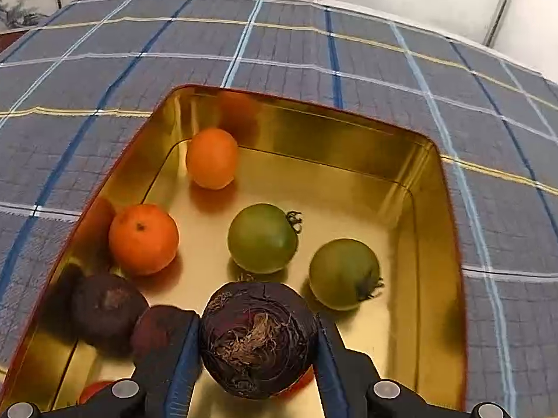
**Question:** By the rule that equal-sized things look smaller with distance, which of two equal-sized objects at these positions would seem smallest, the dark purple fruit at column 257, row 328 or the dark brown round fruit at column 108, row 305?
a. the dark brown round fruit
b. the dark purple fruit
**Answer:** a

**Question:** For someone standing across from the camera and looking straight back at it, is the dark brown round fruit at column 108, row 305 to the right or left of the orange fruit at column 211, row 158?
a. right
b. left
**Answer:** a

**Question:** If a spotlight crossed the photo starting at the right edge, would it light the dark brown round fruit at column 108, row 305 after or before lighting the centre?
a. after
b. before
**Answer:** a

